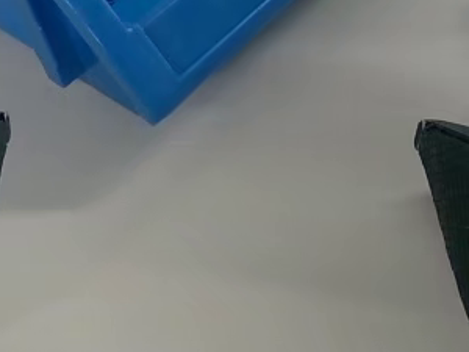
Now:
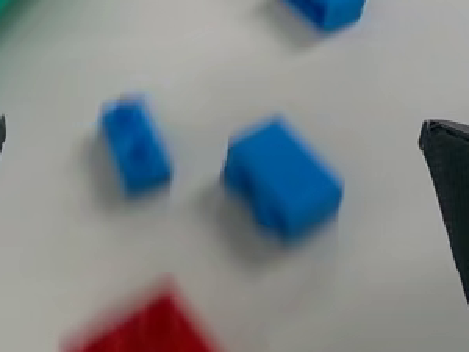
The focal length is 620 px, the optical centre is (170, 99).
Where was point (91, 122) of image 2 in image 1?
out of view
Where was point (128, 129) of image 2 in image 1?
out of view
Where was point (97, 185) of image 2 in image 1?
out of view
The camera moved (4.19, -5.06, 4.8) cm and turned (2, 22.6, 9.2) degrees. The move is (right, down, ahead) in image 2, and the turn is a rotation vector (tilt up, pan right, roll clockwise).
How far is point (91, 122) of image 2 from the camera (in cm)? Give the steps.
Same point in image 1: out of view, so can't triangulate
Estimated depth ≈ 21.4 cm
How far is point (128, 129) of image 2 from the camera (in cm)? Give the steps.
Same point in image 1: out of view, so can't triangulate
Estimated depth ≈ 20.5 cm
